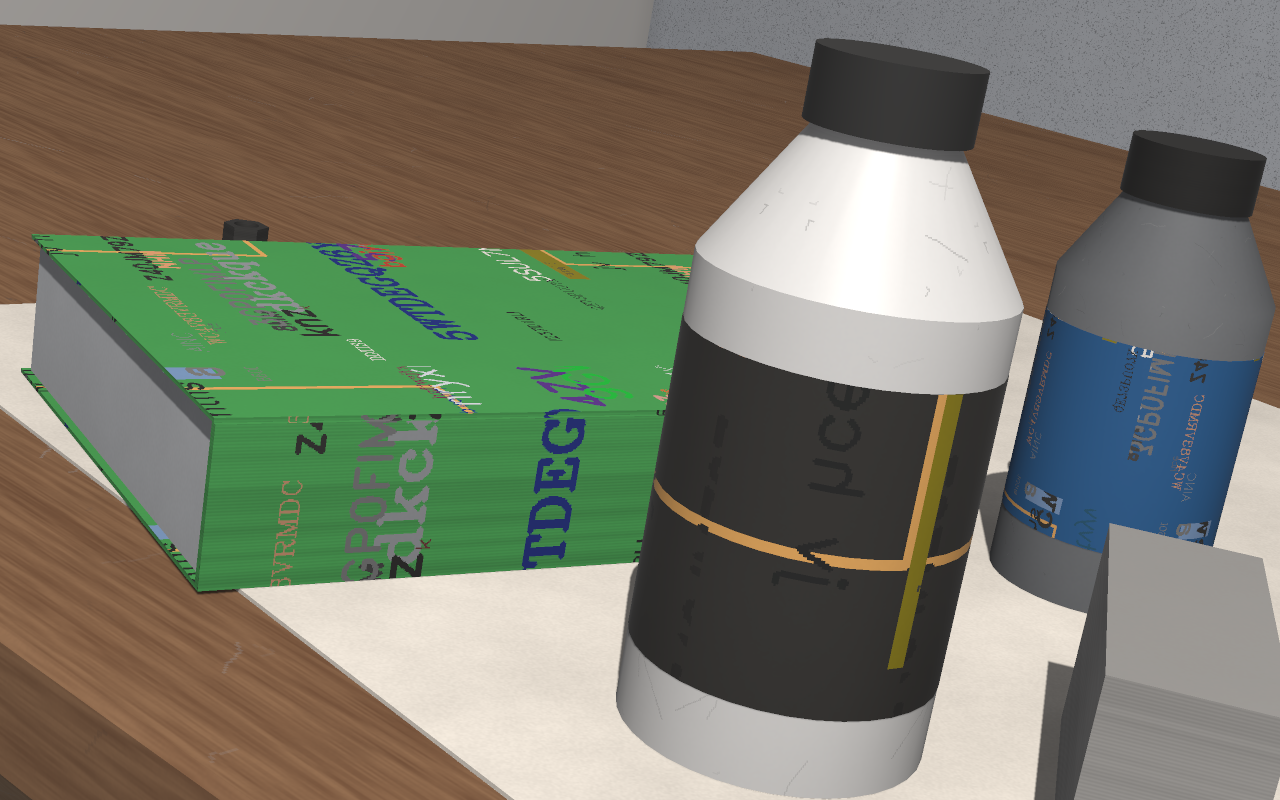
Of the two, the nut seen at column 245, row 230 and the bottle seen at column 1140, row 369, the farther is the nut.
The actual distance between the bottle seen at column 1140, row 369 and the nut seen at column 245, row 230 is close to 326 millimetres.
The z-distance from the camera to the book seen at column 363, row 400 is 400 millimetres.
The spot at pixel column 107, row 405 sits 439 millimetres from the camera.
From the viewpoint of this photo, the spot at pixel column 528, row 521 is 419 millimetres away.
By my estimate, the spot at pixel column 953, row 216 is 328 millimetres from the camera.
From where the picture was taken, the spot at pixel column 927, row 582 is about 339 millimetres away.
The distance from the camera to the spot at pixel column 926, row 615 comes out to 342 millimetres.
